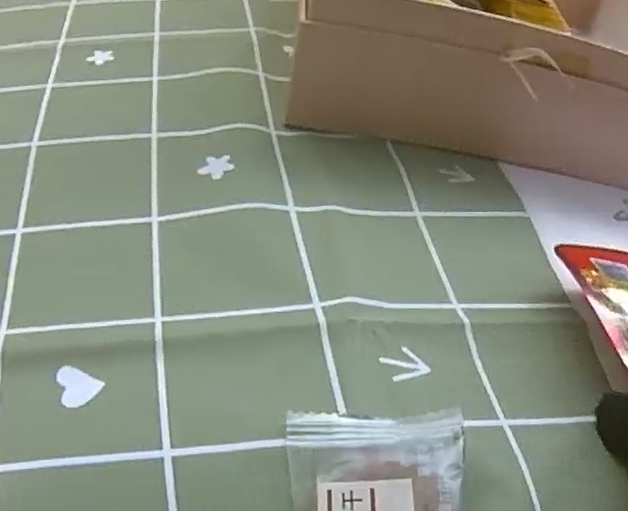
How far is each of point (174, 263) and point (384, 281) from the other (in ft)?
0.234

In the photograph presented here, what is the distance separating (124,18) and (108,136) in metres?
0.115

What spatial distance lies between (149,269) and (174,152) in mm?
65

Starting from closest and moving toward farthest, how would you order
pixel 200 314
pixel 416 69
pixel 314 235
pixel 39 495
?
1. pixel 39 495
2. pixel 200 314
3. pixel 314 235
4. pixel 416 69

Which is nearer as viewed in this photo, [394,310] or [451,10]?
[394,310]

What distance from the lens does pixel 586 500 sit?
0.588 feet

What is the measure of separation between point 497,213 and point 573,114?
5.9 centimetres

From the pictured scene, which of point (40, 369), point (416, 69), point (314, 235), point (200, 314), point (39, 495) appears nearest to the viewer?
point (39, 495)

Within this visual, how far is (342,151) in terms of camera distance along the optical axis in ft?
0.926

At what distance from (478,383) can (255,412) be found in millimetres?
71

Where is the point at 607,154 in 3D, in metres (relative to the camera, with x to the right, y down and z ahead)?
(0.132, -0.051, 0.292)

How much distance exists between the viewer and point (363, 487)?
152 millimetres

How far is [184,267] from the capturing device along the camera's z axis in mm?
224

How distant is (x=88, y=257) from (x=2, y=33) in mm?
189

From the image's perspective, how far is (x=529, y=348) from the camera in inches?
8.66

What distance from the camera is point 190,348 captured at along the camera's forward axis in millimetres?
200

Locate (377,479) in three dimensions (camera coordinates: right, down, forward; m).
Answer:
(0.015, 0.053, 0.154)

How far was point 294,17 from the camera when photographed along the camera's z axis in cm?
37.0

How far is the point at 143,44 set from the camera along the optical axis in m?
0.330

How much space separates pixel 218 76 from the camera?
0.312 meters

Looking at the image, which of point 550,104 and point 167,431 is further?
point 550,104

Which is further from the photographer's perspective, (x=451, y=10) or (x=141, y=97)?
(x=141, y=97)

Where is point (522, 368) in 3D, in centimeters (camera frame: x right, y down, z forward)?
(6.8, 3.6, 21.3)
